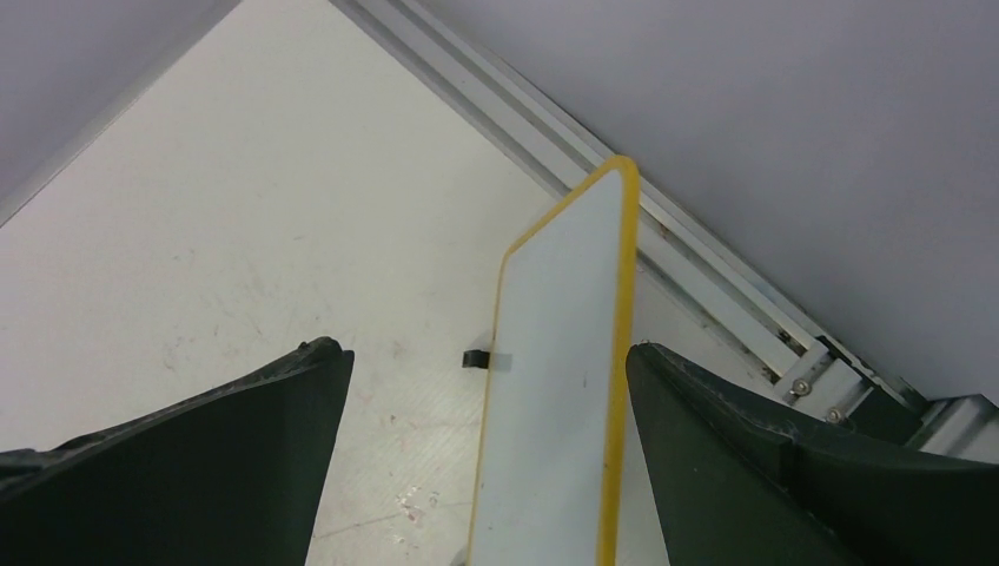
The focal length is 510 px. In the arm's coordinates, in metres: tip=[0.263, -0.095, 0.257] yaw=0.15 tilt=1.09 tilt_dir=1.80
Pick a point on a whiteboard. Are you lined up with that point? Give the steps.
Whiteboard: at (556, 389)
Spot straight below the gripper: (541, 373)
Offset right in the picture: about 0.017 m
Offset up in the picture: about -0.013 m
Picture right, in the arm's axes = (cos(yaw), sin(yaw)) = (cos(0.15), sin(0.15)) = (0.989, 0.149)
Picture up, in the arm's axes = (-sin(yaw), cos(yaw)) = (-0.149, 0.989)
Move = offset right * picture right + offset up * picture up = 0.017 * (0.989, 0.149) + (-0.013) * (-0.149, 0.989) = (0.019, -0.010) m
New position = tip + move = (0.263, -0.095) + (0.019, -0.010) = (0.282, -0.105) m
Distance to move = sqrt(0.019^2 + (-0.010)^2) = 0.021 m
Lined up (within 0.02 m)? 0.021 >= 0.02, so no
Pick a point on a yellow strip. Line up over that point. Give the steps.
Yellow strip: at (619, 164)
Spot straight below the gripper: (541, 373)
Offset right in the picture: about 0.047 m
Offset up in the picture: about 0.080 m
Picture right, in the arm's axes = (cos(yaw), sin(yaw)) = (cos(0.15), sin(0.15)) = (0.989, 0.149)
Picture up, in the arm's axes = (-sin(yaw), cos(yaw)) = (-0.149, 0.989)
Move = offset right * picture right + offset up * picture up = 0.047 * (0.989, 0.149) + 0.080 * (-0.149, 0.989) = (0.035, 0.086) m
New position = tip + move = (0.263, -0.095) + (0.035, 0.086) = (0.298, -0.009) m
Distance to move = sqrt(0.035^2 + 0.086^2) = 0.093 m
Lined up before moving (within 0.02 m)? 0.093 >= 0.02, so no
